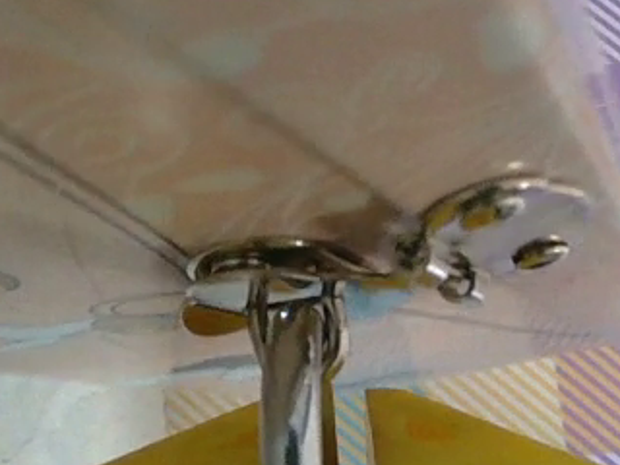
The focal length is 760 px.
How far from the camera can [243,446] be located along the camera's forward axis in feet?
0.254

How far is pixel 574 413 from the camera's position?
525 mm

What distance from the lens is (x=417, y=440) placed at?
0.257 feet

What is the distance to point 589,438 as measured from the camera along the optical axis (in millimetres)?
524
